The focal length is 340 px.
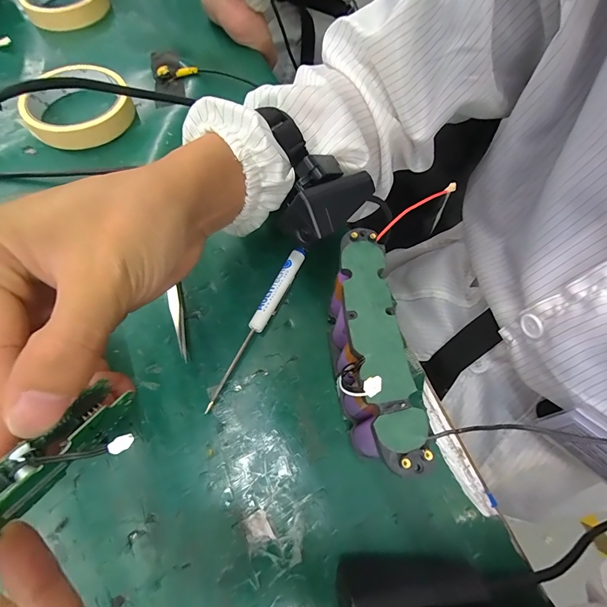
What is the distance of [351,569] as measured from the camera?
17.6 cm

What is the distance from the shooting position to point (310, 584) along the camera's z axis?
18.4 centimetres

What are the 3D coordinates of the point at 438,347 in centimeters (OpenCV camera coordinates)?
(14.8, 4.9, 36.9)

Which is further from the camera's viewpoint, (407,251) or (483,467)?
(407,251)

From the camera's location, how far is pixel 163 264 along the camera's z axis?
142 mm

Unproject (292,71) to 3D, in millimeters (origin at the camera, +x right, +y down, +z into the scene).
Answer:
(-23, -482, 697)

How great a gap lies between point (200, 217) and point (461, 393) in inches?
12.40

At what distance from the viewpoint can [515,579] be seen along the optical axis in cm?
18.0

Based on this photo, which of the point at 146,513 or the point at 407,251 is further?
the point at 407,251

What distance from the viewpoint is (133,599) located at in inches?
7.00

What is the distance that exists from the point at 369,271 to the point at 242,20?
332 millimetres

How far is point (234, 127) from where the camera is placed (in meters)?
0.19

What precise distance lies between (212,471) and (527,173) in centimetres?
31.4

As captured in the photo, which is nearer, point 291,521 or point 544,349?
point 291,521

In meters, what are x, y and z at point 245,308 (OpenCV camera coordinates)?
(-0.042, 0.004, 0.246)

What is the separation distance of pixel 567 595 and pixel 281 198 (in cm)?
27.0

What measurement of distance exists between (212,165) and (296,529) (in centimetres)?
20.4

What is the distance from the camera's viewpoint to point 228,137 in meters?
0.18

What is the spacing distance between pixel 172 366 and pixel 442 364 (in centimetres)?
27.9

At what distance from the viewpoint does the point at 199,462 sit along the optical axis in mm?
205

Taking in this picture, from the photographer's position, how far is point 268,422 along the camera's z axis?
0.22m

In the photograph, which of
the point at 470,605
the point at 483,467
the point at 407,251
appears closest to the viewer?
the point at 470,605

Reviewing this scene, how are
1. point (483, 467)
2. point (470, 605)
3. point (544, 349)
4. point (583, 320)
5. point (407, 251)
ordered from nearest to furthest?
point (470, 605), point (583, 320), point (544, 349), point (483, 467), point (407, 251)
